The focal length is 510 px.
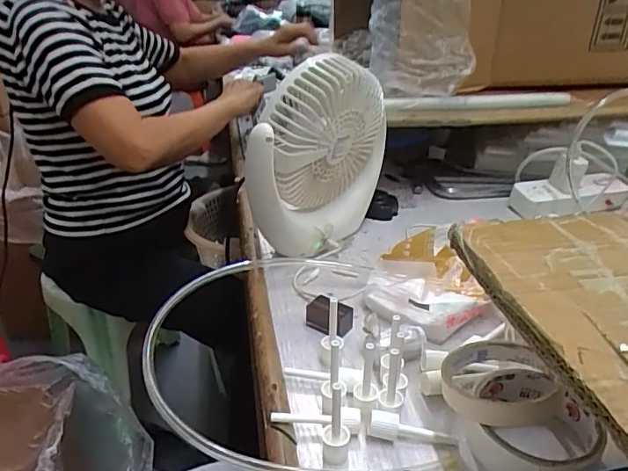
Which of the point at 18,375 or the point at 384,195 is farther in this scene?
the point at 18,375

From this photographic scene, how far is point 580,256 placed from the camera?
1.040 ft

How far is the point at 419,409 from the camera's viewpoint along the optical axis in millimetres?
402

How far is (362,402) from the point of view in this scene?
0.380 metres

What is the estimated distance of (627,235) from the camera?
0.342 meters

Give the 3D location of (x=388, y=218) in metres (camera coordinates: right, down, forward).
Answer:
(0.100, -0.023, 0.690)

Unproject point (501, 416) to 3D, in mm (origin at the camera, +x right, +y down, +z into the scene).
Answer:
(125, 121, 341)

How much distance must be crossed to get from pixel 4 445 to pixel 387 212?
66.8cm

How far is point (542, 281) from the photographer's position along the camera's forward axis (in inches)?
11.72

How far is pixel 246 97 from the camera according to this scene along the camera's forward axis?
898 mm

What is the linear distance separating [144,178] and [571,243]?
0.727m

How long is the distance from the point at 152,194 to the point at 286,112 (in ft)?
1.621

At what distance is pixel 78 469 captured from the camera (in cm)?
78.7

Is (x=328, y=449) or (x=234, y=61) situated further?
(x=234, y=61)

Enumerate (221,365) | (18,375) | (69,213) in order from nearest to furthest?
1. (18,375)
2. (69,213)
3. (221,365)

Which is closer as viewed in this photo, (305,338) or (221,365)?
(305,338)

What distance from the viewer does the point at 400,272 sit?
0.530m

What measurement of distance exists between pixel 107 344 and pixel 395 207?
667 mm

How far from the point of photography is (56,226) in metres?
0.887

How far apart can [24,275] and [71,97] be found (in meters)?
0.820

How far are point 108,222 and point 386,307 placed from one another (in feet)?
1.915

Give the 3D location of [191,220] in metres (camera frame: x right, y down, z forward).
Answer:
(-0.243, -0.031, 1.018)

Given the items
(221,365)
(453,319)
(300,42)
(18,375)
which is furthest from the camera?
(221,365)
